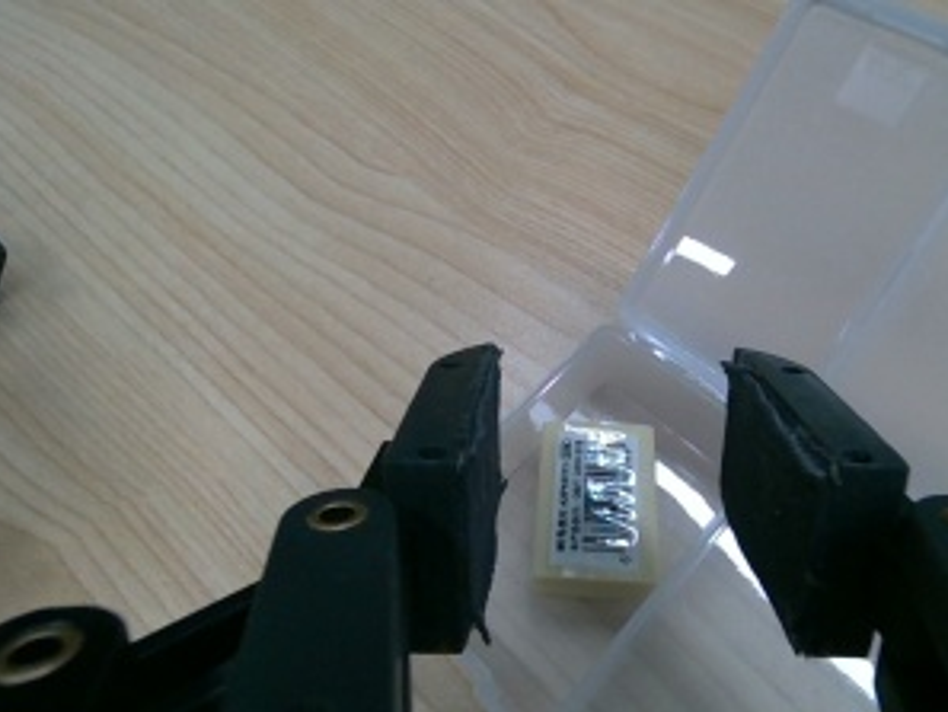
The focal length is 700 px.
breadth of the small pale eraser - 23 mm
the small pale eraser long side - 34 mm
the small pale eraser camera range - 135 mm
